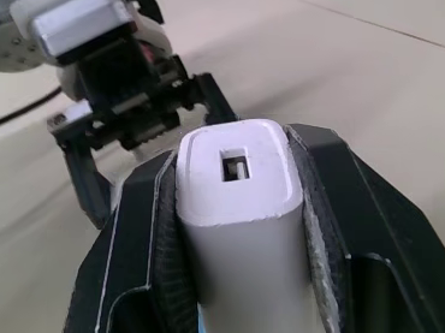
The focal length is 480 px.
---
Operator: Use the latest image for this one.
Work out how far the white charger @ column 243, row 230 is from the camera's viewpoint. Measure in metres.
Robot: 0.077 metres
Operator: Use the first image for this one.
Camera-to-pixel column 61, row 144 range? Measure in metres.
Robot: 0.225 metres
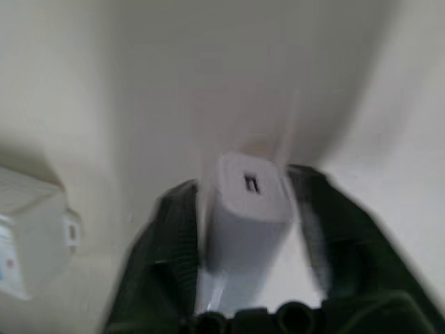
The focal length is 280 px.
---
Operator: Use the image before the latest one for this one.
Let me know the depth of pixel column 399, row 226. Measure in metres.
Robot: 0.066 metres
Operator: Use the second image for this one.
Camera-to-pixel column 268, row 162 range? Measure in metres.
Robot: 0.100 metres
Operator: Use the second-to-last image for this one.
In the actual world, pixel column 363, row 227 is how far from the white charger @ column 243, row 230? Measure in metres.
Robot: 0.019 metres
